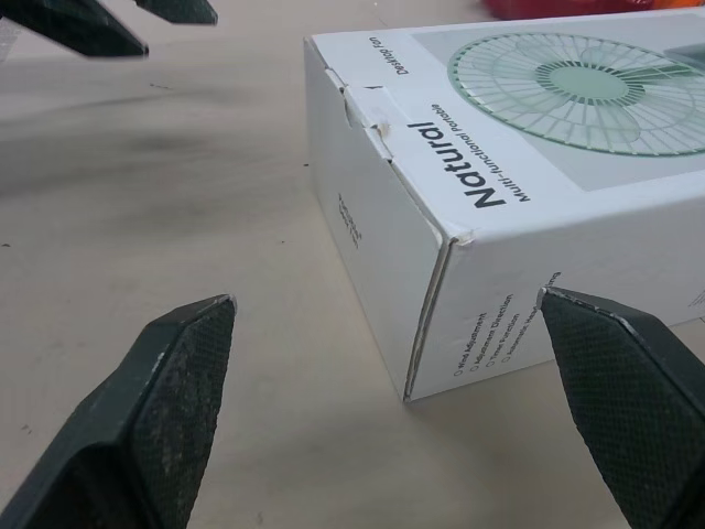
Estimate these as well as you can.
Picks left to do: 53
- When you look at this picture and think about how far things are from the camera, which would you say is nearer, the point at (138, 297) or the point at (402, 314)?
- The point at (402, 314).
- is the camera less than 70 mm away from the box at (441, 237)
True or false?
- False.
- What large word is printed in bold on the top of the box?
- Natural
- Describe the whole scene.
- A white cardboard box with a green fan pictured on top rests on a light, slightly marked surface. Two dark gripper fingers with textured inner faces reach in from the lower corners, and more dark pointed parts show at the top left. Something red and orange is partly visible behind the box at the top edge.
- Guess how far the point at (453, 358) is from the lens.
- 148 mm.
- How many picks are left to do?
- There are 53 picks left to do.
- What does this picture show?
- A white box printed with a picture of a green fan sits on a pale surface, with dark gripper fingers in the foreground.
